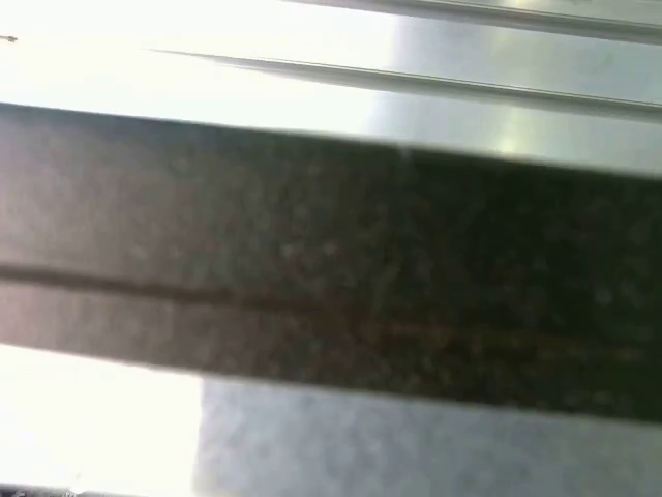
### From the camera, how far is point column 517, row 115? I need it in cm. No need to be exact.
approximately 19 cm

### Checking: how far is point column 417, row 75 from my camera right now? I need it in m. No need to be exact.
approximately 0.19 m

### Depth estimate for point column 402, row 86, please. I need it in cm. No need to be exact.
approximately 20 cm

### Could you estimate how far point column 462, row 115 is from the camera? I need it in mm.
approximately 193 mm

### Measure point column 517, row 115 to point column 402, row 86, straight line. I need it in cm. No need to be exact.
approximately 6 cm

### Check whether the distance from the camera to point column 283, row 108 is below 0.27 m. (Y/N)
Y

